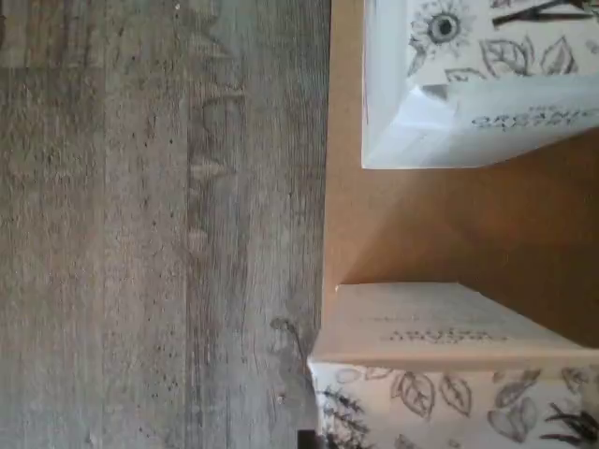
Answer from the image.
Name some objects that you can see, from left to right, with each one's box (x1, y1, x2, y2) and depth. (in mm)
brown cardboard sheet: [323, 0, 599, 346], 302 mm
white floral box: [362, 0, 599, 168], 121 mm

